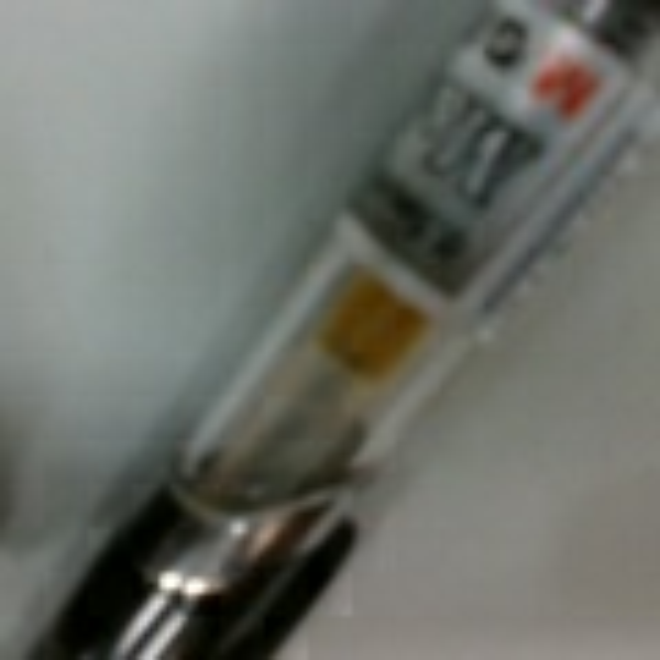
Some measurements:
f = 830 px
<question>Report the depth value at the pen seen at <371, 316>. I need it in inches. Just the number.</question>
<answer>1.9</answer>
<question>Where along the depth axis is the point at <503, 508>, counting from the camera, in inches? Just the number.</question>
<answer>2.5</answer>
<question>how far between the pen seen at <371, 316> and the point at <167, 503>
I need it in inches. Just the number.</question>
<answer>0.7</answer>
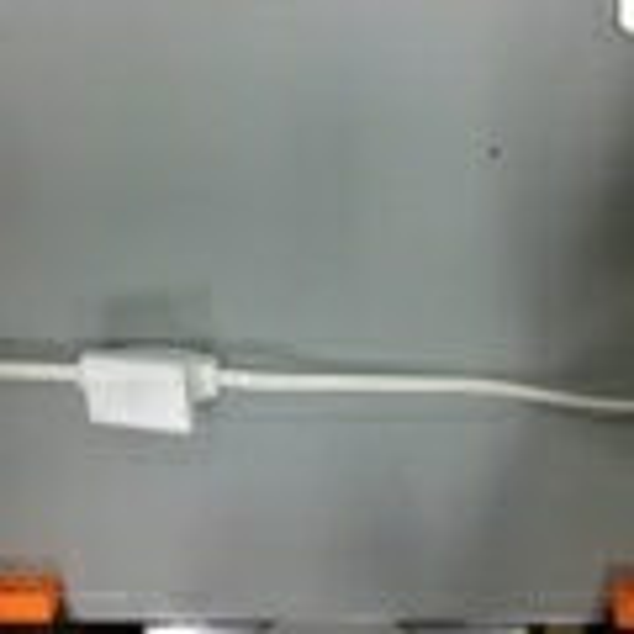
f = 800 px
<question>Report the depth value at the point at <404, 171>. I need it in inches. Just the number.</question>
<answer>12.2</answer>
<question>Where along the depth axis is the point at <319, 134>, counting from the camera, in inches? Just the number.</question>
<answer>12.0</answer>
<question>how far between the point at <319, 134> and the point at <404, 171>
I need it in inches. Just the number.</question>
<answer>1.4</answer>
